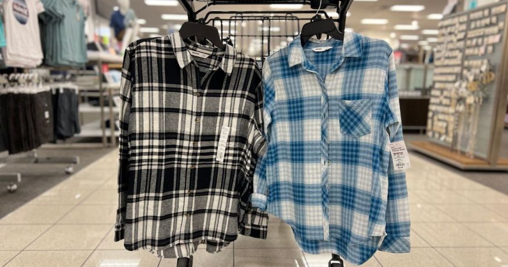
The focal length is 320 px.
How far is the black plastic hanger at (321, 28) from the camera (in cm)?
138.6
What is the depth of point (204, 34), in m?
1.351
